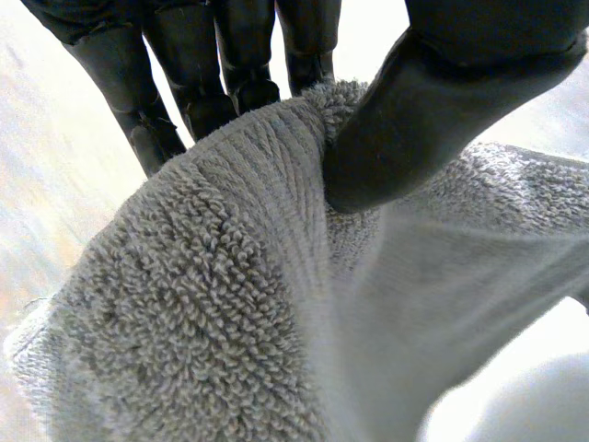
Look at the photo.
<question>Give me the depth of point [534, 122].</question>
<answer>Roughly 94.0 centimeters</answer>
